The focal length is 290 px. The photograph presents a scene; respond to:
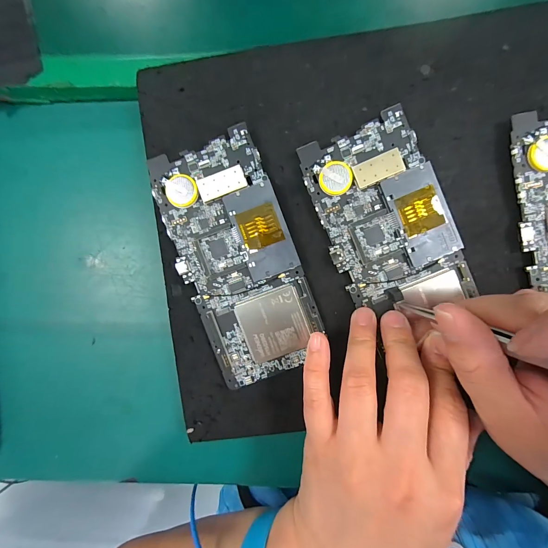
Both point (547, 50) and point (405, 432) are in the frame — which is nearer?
point (405, 432)

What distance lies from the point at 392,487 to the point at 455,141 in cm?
20.1

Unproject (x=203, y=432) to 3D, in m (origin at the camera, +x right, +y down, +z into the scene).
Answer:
(-0.047, 0.107, 0.196)

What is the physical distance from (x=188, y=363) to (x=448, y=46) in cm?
26.6

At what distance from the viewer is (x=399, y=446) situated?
13.6 cm

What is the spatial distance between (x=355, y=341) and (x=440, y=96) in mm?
165

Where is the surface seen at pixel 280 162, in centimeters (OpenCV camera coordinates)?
(0.4, -7.3, 19.1)

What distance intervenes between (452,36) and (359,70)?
0.203 feet

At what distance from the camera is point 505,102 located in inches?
7.20

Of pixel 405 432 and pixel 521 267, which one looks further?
pixel 521 267

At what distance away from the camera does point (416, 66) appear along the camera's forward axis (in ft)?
0.605

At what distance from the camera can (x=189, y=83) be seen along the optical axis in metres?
0.189

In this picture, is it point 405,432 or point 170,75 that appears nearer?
point 405,432

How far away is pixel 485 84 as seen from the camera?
0.183 m

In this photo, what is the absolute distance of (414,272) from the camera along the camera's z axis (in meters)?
0.184

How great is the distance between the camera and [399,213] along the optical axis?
0.179 meters

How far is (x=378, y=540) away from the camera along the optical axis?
5.23 inches

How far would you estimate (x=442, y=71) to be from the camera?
0.185 metres

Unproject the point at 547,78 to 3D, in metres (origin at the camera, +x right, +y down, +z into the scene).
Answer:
(0.170, -0.121, 0.181)

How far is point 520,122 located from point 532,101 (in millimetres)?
24

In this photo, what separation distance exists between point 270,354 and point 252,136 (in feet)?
0.460
